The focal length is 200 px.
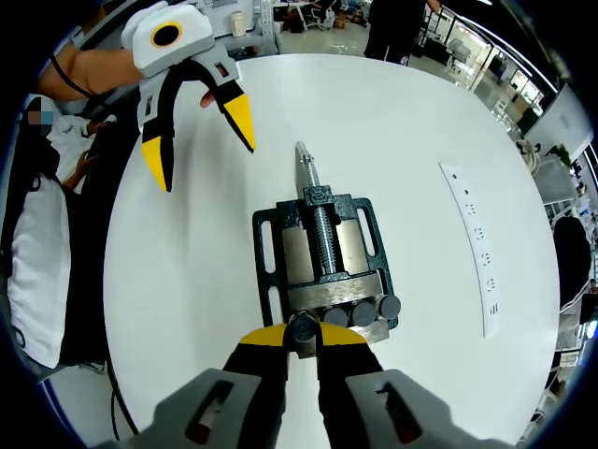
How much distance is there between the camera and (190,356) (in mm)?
164

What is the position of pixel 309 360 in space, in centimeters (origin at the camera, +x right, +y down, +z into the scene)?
(0.8, 13.2, 17.1)

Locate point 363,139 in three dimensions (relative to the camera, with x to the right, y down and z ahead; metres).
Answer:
(0.093, -0.139, 0.267)

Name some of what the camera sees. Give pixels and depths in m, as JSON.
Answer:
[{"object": "end stopper", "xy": [302, 327], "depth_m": 0.124}]

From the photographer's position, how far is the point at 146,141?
11.5 cm

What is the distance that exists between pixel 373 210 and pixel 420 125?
0.24 m

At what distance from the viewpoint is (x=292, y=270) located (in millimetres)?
178

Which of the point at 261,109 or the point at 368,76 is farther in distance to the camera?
the point at 368,76

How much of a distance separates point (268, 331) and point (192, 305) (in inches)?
5.64

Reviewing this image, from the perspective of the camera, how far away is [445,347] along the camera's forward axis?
16.9 cm

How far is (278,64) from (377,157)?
1.219ft

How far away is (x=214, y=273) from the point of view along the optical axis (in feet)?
0.65

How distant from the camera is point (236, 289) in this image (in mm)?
194

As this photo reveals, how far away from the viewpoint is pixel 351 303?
0.15 metres

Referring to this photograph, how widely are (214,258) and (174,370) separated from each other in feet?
0.51

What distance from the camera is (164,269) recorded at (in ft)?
0.65

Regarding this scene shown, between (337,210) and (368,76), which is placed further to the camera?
(368,76)

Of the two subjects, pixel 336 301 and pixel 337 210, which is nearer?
pixel 336 301
